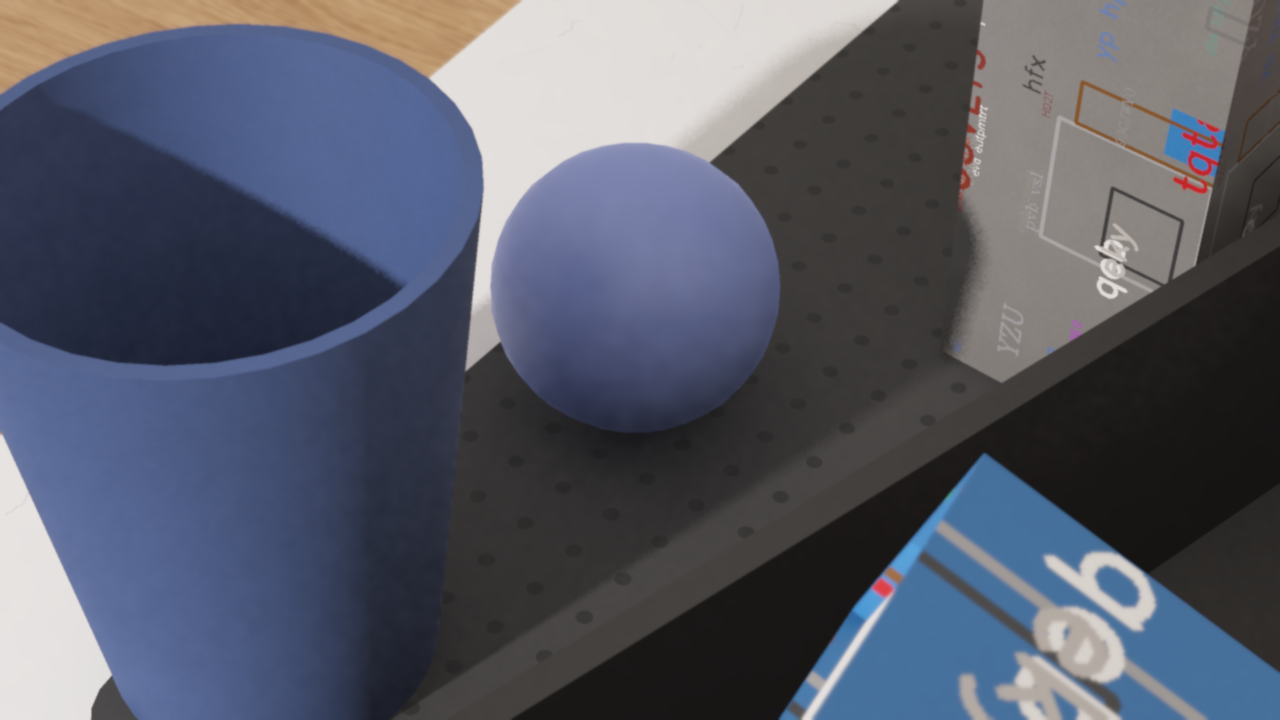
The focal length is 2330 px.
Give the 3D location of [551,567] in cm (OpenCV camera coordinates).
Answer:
(-1.7, 3.9, 44.2)

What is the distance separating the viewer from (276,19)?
1.663m

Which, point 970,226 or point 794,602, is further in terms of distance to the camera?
point 970,226

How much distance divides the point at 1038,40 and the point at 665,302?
0.083 m

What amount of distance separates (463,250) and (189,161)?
0.243 ft

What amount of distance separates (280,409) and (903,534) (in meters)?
0.100

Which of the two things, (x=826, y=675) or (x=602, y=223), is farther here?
(x=602, y=223)

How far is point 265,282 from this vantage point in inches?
16.36

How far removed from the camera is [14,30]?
1.652 m

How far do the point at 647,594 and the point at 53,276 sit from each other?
0.407 feet

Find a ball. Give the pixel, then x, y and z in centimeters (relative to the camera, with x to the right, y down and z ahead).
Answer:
(634, 287), at (-0.1, -1.3, 42.9)

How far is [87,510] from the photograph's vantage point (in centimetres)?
35.7

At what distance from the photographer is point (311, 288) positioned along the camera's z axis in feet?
1.361

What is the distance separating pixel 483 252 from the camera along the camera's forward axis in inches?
20.05

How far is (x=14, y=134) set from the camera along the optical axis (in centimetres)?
37.5

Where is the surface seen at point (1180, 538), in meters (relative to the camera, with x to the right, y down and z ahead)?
(0.101, 0.034, 0.438)

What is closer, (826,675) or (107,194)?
(826,675)

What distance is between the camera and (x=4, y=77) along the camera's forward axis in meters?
1.612
